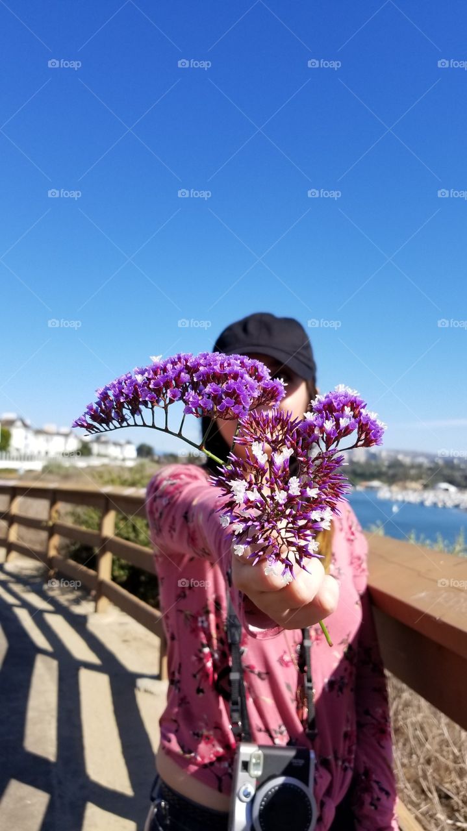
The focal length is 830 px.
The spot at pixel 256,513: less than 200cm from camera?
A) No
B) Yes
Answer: B
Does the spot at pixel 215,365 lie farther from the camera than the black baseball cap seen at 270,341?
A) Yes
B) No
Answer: B
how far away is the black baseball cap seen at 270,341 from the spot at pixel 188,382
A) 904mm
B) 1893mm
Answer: A
